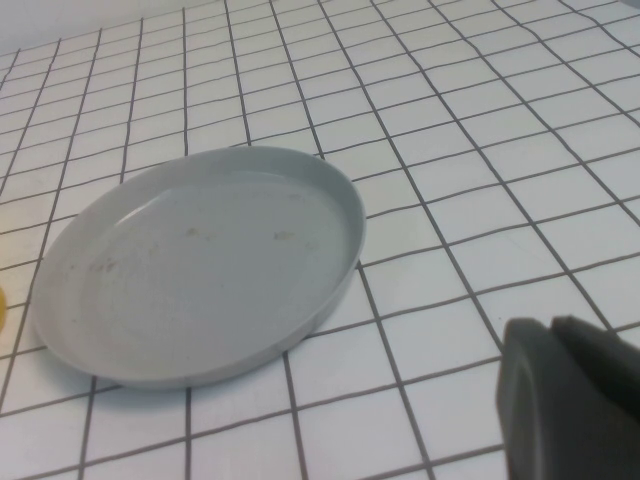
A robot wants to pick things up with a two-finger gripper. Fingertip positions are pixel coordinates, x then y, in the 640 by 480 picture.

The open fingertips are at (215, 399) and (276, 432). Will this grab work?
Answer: No

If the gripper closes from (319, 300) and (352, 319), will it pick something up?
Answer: Yes

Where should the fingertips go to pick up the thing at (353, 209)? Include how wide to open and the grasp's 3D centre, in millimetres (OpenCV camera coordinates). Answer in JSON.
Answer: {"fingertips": [[303, 224], [387, 191]], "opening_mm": 56, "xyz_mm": [17, -27, 368]}

